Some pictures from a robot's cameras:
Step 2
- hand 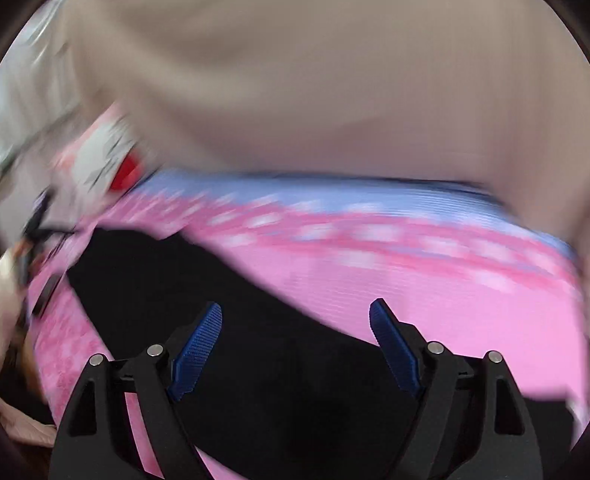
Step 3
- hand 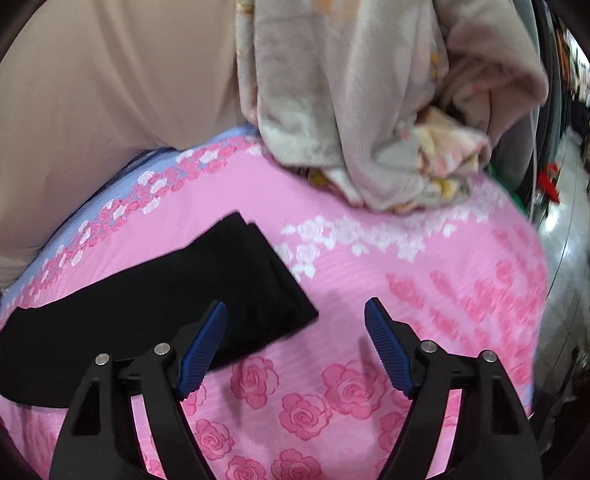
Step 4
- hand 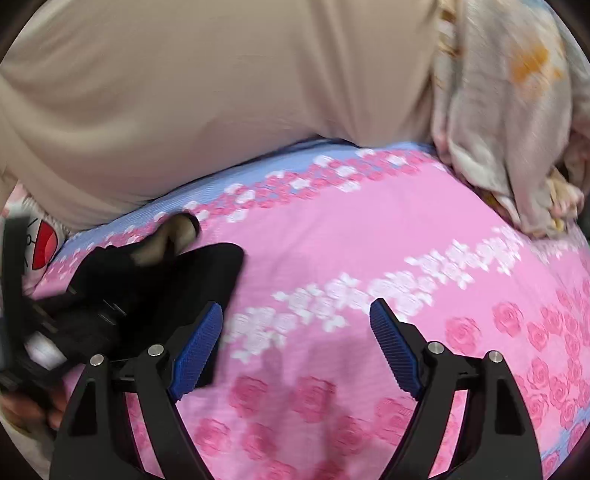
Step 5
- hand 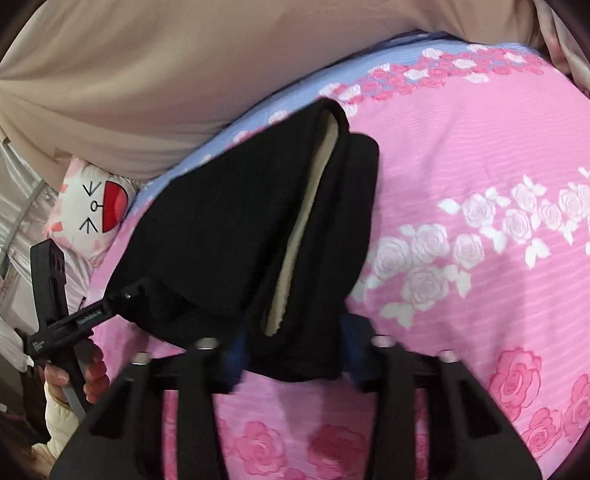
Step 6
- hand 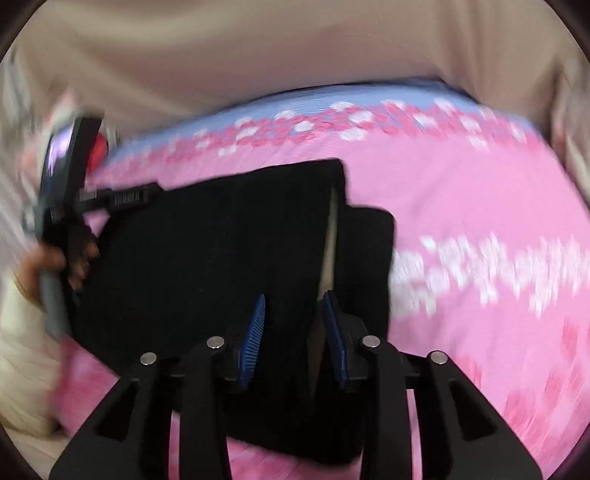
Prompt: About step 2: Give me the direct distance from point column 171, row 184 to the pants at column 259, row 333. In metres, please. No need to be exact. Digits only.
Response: 0.59

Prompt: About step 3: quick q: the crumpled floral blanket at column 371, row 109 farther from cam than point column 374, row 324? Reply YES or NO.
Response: YES

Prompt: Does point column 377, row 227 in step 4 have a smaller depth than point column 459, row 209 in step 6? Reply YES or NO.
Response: NO

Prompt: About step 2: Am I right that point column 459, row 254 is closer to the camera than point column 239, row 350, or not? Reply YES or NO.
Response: NO

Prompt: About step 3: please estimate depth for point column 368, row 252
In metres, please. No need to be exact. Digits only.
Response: 0.20

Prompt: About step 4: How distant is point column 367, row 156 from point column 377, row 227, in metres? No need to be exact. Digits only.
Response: 0.21

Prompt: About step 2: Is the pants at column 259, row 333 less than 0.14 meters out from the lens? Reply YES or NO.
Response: NO

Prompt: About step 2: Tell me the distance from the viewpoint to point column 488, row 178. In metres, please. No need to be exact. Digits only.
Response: 0.25

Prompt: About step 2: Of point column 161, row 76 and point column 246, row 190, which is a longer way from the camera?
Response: point column 246, row 190

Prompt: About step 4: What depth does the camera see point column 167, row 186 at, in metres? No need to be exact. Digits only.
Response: 0.48

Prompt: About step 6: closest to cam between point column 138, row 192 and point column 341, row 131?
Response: point column 138, row 192

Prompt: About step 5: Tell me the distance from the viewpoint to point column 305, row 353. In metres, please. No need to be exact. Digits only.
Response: 0.10

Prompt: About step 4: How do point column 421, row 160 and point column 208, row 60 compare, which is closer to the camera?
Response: point column 208, row 60

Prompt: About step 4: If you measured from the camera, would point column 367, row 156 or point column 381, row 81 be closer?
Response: point column 381, row 81

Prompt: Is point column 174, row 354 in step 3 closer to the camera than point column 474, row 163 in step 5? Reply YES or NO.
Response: YES

